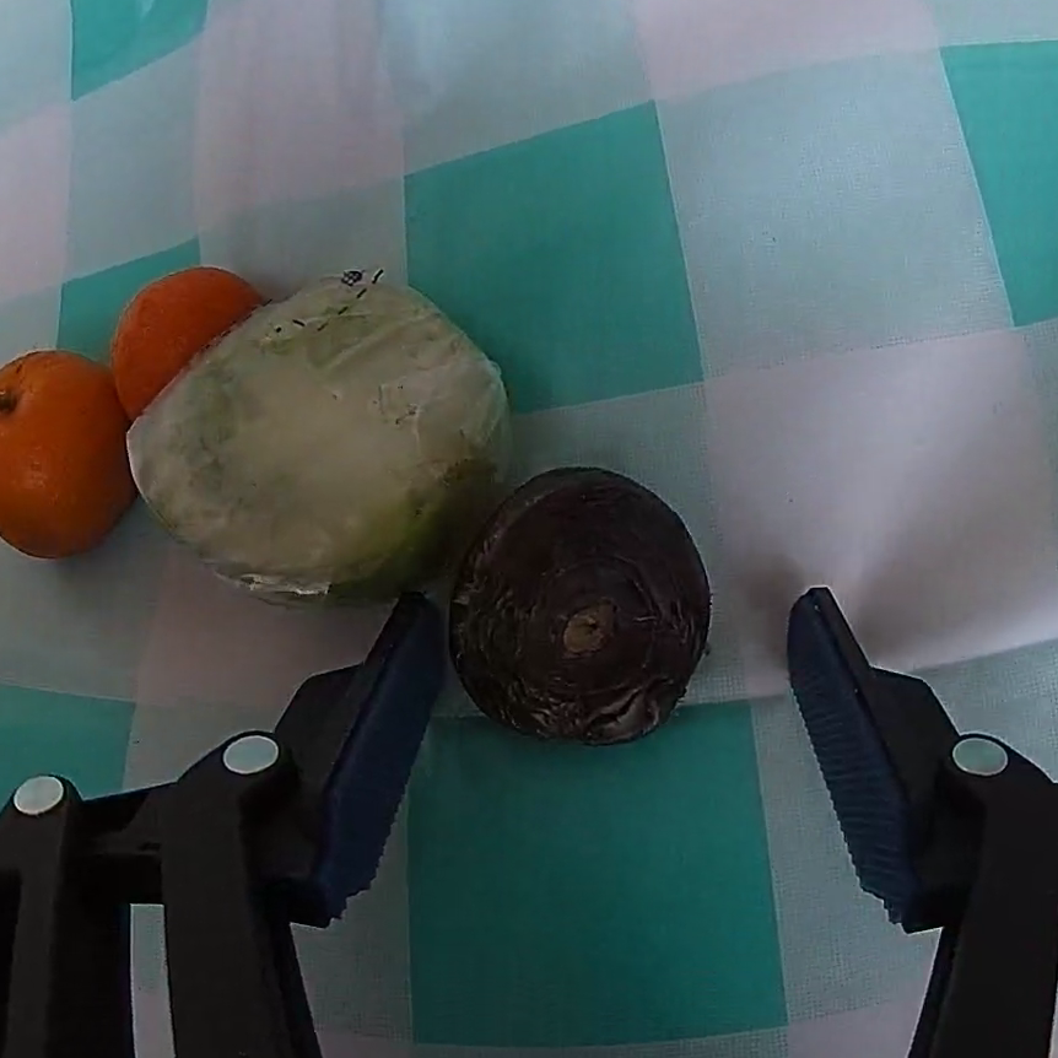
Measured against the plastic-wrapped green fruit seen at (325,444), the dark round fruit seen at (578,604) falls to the right in the image.
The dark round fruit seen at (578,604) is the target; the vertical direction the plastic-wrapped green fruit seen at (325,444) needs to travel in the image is down.
